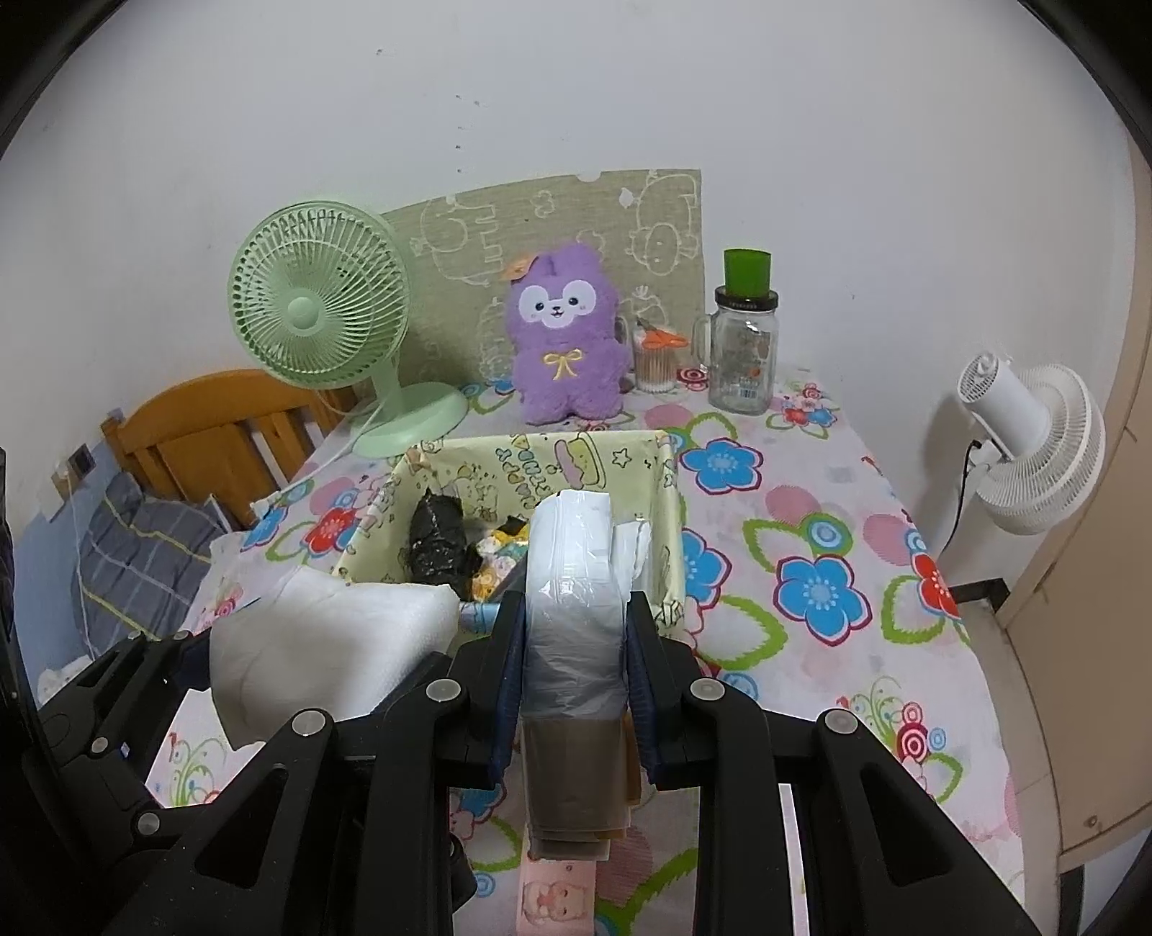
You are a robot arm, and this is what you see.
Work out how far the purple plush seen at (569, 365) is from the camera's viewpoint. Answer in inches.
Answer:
18.9in.
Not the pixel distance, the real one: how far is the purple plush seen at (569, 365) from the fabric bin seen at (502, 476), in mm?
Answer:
202mm.
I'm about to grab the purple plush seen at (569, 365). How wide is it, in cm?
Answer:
12.1cm.
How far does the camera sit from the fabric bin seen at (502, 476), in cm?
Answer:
33.2cm.
